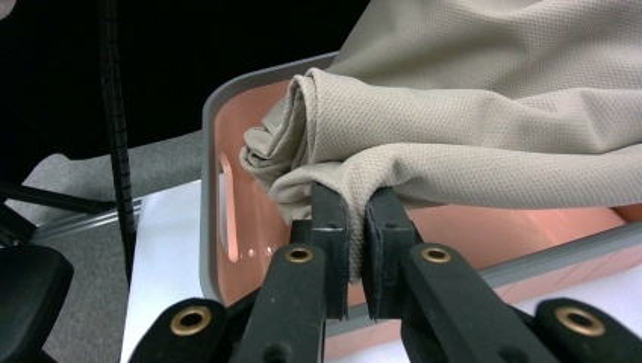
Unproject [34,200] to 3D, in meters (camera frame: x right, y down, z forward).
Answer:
(-0.973, 0.066, 1.110)

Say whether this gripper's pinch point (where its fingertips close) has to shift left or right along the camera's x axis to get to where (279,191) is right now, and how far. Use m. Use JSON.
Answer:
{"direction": "left", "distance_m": 0.024}

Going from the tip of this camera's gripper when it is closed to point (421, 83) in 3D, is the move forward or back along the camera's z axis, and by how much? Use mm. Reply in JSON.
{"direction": "forward", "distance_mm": 52}

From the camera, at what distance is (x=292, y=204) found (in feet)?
0.423

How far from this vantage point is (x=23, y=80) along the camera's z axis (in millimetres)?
1088

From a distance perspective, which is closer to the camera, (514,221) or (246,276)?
(246,276)

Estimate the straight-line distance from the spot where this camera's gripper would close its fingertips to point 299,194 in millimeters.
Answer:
18

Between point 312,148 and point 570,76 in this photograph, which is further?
point 570,76

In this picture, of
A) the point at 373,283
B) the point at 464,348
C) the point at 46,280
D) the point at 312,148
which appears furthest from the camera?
the point at 46,280

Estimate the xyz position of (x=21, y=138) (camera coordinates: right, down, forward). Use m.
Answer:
(-1.087, -0.156, 1.191)

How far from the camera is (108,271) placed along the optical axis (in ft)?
3.475

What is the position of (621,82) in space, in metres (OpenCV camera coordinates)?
(0.113, -0.037, 0.123)

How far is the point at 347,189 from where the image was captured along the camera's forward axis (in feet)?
0.307

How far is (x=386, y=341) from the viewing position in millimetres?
188

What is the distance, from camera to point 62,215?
126.5 cm

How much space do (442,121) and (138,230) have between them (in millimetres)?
272

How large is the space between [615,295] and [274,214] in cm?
22.9

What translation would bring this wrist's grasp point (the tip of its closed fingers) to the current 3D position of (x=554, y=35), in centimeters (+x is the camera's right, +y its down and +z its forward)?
(8.3, -6.3, 1.5)

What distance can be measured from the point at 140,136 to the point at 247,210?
48.98 inches

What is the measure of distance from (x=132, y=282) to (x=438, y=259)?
256 mm

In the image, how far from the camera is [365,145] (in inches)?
4.12

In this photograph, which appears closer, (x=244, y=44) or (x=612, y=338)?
(x=612, y=338)

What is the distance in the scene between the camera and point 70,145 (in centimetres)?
130.1

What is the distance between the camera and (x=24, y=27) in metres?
0.979

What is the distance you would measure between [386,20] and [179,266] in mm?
223

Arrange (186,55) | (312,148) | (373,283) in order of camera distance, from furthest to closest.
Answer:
(186,55), (312,148), (373,283)

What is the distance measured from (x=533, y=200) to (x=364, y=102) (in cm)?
5.8
